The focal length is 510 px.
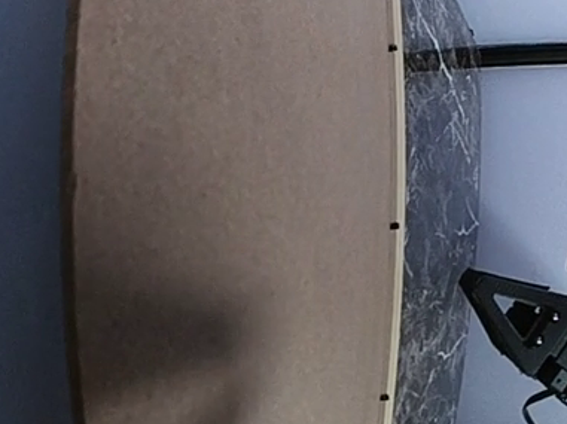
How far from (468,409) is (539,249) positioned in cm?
30.1

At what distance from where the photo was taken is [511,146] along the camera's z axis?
0.840 meters

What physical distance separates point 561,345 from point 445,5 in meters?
0.438

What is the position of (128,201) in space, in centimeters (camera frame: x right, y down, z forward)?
(-2.6, -0.2, 8.4)

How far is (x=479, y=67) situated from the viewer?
2.624 feet

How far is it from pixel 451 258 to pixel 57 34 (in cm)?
55.7

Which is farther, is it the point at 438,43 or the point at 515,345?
the point at 438,43

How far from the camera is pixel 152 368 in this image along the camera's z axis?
3.51 inches

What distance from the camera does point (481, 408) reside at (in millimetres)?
797

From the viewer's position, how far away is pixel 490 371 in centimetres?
80.2

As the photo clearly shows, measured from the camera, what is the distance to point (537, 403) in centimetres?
74.8

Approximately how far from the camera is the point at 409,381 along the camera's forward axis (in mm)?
480

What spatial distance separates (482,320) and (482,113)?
593 mm

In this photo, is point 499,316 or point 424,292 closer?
point 499,316

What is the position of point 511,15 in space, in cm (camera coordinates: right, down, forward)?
(37.4, -31.5, 73.3)

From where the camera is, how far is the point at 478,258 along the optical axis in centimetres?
83.8

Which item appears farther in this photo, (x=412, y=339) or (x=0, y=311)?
(x=412, y=339)
